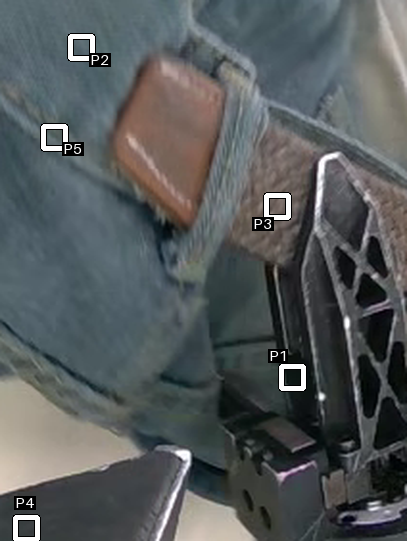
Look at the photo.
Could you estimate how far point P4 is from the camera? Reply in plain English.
About 4 inches.
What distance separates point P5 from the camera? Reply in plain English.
About 7 inches.
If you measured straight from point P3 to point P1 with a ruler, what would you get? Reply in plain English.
My estimate is 2 inches.
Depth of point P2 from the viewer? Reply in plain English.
It's 7 inches away.
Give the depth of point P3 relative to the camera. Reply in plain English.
Estimated at 7 inches.
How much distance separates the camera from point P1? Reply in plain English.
8 inches, roughly.
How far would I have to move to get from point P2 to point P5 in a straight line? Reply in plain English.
My estimate is 1 inch.
